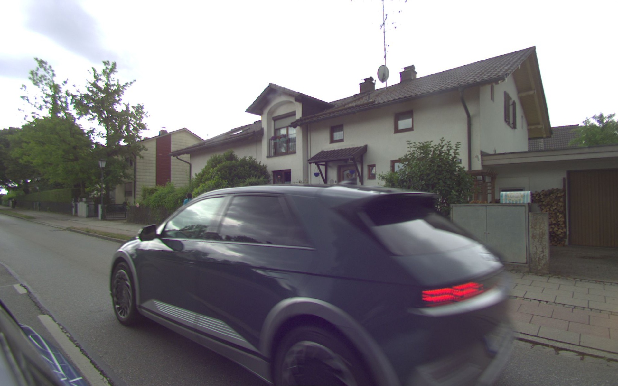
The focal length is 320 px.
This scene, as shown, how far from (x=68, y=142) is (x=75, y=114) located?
2.74 meters

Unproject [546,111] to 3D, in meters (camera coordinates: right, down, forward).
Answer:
(11.94, -3.87, 15.83)

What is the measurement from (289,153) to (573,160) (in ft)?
36.7

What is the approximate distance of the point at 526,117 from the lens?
1652cm

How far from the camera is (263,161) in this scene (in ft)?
56.4

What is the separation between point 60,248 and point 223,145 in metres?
10.8

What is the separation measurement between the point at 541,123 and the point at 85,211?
30.7 metres

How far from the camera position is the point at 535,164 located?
10189mm

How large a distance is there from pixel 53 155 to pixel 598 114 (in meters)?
40.0

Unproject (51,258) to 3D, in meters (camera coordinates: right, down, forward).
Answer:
(-6.47, 1.65, 8.23)

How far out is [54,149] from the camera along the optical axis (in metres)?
24.6

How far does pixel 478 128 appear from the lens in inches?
411

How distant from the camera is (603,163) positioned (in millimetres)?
9365

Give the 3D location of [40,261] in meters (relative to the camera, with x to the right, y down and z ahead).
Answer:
(-6.43, 1.64, 7.83)

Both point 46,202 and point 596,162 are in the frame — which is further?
point 46,202

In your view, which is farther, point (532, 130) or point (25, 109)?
point (25, 109)

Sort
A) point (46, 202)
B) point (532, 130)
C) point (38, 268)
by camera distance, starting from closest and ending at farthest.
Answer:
point (38, 268)
point (532, 130)
point (46, 202)

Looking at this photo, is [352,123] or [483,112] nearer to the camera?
[483,112]

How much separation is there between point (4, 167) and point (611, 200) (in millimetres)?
69208

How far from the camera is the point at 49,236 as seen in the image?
44.5 feet

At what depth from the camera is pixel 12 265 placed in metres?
7.29

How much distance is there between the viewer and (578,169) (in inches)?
385

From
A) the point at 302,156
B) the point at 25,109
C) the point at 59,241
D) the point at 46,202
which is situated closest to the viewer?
the point at 59,241
